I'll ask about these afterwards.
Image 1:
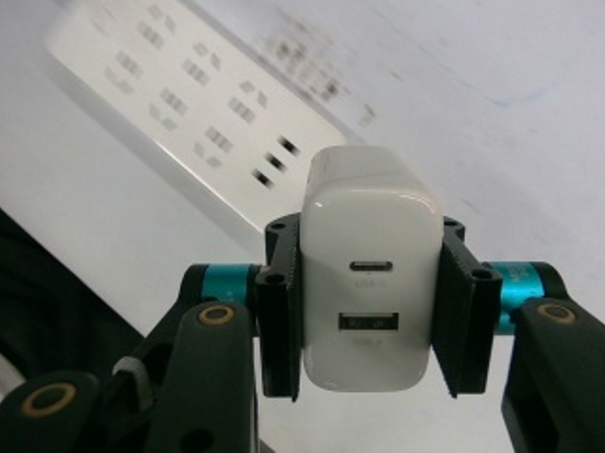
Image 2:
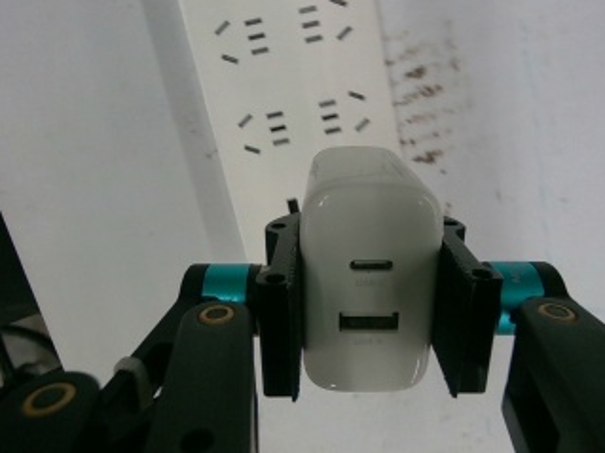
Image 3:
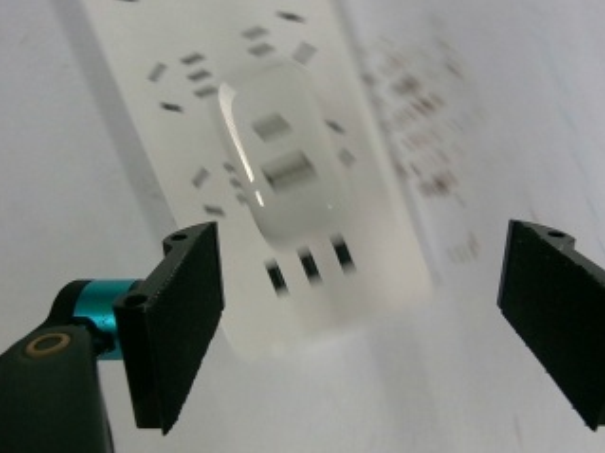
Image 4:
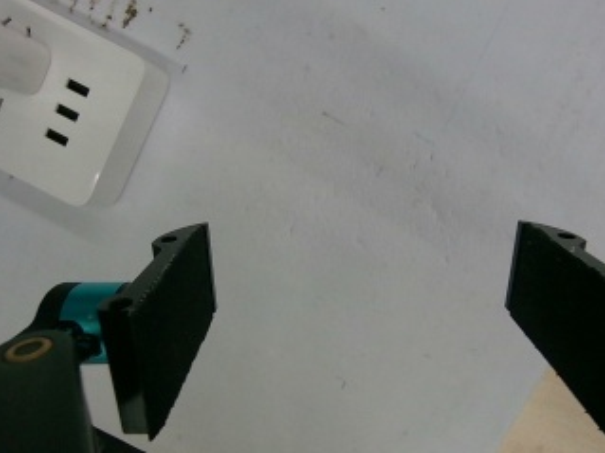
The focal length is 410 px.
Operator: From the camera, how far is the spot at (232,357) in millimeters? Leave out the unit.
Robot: 247
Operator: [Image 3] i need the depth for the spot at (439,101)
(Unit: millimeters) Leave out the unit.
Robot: 176
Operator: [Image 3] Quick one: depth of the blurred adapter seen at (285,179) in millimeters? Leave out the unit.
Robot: 157
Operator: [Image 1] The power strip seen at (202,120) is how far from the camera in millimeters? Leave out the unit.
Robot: 281
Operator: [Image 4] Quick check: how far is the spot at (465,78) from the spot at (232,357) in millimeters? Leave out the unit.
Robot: 208
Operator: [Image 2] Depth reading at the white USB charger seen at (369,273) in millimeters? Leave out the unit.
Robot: 92
